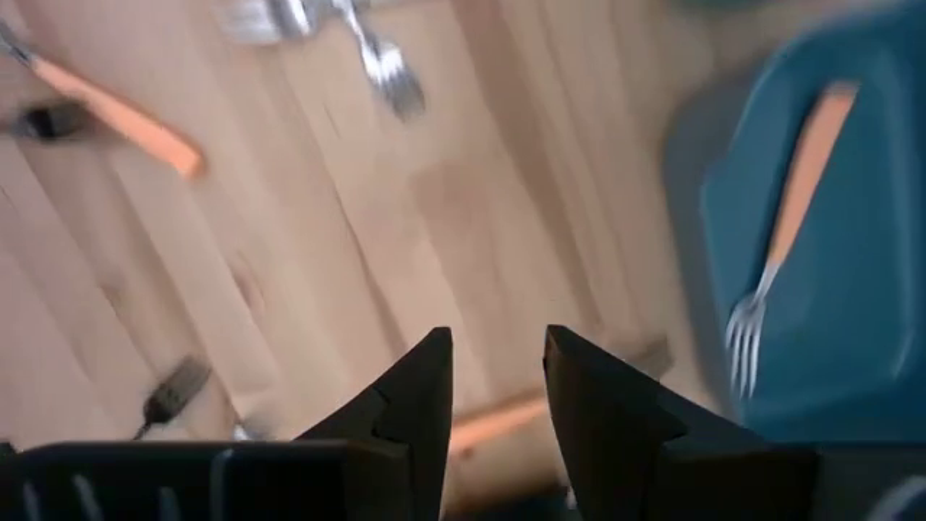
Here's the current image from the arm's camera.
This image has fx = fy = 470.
Right or left: which way to slide the gripper toward the teal bin at (841, 391)?

right

Along the gripper's pointing direction, how far is the fingertip plane from the teal bin at (841, 391)?

0.186 meters

Wrist camera view: which way, up or down, to aim the gripper at the teal bin at (841, 391)?

down

